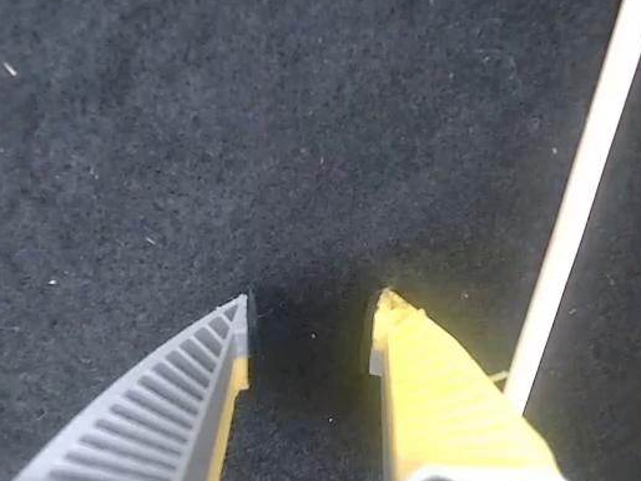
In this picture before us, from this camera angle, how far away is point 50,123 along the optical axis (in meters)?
0.113

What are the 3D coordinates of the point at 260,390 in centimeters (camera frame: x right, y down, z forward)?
(-1.4, 3.5, 13.3)

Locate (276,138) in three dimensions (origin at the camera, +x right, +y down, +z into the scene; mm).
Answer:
(-9, -21, 117)

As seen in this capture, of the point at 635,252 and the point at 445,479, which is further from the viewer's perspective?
the point at 635,252

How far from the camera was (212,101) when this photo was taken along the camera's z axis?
11.4 cm

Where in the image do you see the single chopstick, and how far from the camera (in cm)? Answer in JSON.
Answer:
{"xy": [591, 166], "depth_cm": 12.0}

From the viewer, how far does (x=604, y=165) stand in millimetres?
122

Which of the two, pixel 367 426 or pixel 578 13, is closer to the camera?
pixel 578 13

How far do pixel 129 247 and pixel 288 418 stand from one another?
0.055 m

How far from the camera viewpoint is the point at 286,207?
0.121m

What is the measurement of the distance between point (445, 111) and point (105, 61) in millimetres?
69

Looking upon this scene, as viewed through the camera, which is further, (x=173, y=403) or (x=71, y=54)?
(x=71, y=54)

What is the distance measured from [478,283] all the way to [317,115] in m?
0.052

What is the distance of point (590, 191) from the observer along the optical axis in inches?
4.78

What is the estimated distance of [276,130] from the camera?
4.57 inches

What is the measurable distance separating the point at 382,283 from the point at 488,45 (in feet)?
0.178

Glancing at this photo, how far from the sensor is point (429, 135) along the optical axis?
0.118 metres

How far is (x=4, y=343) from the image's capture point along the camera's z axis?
4.98 inches
